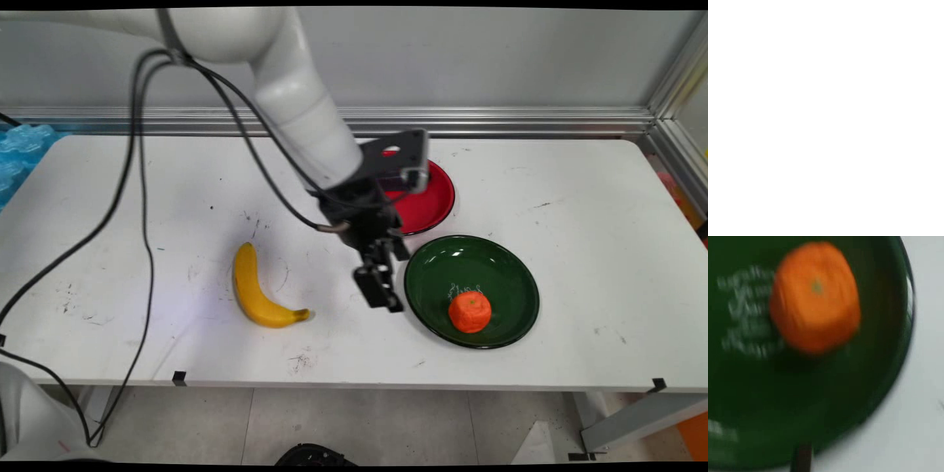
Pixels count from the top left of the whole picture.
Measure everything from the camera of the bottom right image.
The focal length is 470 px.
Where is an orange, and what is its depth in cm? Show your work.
Location: (815, 297)
Edge pixels: (772, 320), (854, 278)
Apparent span = √((854 − 772)² + (320 − 278)²) = 92 px
True span ≈ 6.3 cm
Distance from the camera = focal length × true span / apparent span = 470 × 6.3 / 92 = 32.2 cm
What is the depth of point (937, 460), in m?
0.347
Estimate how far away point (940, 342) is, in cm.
36.7
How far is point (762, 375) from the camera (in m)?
0.326
